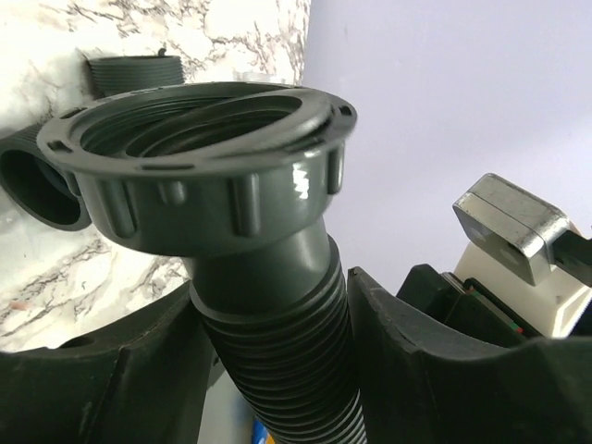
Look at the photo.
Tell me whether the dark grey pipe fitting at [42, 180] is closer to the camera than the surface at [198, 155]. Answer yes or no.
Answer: No
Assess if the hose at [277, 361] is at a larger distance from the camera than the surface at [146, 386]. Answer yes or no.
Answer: Yes
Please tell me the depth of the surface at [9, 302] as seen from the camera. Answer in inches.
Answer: Roughly 8 in
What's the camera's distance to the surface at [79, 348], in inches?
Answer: Roughly 3 in
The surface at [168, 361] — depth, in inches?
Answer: Roughly 3 in
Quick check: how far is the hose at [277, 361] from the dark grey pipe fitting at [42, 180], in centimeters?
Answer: Roughly 19 cm
